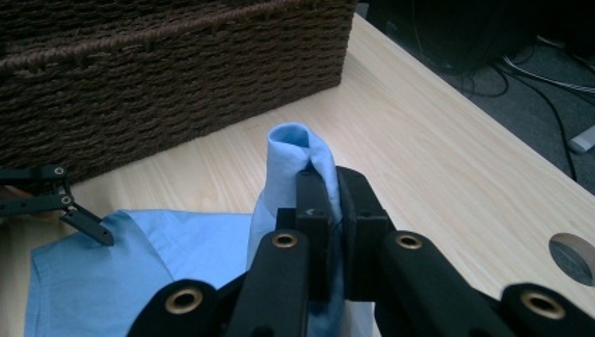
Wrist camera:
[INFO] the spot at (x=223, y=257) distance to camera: 25 centimeters
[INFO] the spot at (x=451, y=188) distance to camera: 31 centimeters
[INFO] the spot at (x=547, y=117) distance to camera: 145 centimeters
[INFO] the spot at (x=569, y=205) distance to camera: 31 centimeters
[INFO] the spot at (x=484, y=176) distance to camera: 33 centimeters
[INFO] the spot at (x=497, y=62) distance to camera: 170 centimeters
